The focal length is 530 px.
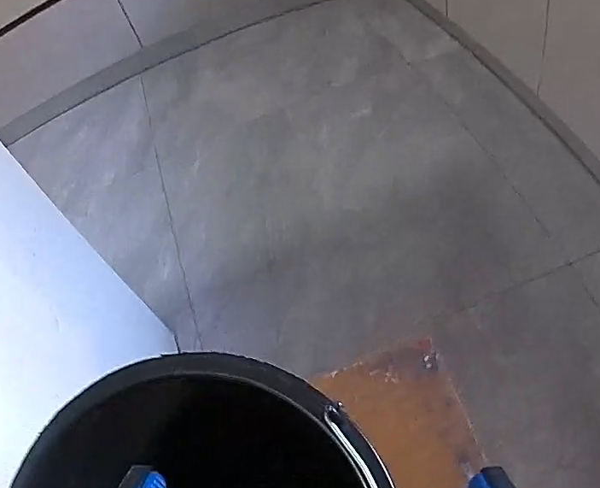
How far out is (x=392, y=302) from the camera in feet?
3.35

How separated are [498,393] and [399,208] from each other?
0.46 meters

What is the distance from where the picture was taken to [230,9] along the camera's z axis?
1.65 metres

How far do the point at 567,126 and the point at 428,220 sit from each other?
40.4cm

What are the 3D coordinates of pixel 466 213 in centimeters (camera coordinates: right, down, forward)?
(35.8, -7.4, 109.9)

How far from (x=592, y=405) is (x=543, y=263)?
0.31 metres

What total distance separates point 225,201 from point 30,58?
3.015 ft

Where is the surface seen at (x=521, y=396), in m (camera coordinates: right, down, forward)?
(0.399, 0.263, 0.855)

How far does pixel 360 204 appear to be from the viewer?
3.857 feet

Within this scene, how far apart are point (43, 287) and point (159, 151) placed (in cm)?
88.6

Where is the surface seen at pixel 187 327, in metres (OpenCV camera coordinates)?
(-0.242, 0.175, 1.094)

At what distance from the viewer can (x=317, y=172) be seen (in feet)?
4.13

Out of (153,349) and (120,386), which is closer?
(120,386)

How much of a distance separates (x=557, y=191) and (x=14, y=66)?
164.8cm

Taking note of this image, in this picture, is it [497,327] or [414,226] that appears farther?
[414,226]

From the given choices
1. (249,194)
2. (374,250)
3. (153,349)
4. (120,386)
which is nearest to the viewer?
(120,386)

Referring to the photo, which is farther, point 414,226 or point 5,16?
point 5,16

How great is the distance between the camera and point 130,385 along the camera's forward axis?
279 mm

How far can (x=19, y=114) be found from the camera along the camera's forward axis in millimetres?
1644

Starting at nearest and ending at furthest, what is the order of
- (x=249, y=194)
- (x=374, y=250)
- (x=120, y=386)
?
(x=120, y=386) → (x=374, y=250) → (x=249, y=194)

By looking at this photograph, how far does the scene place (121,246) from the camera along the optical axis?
4.189 ft

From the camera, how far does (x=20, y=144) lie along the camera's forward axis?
5.565 ft

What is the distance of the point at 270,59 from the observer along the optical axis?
62.29 inches
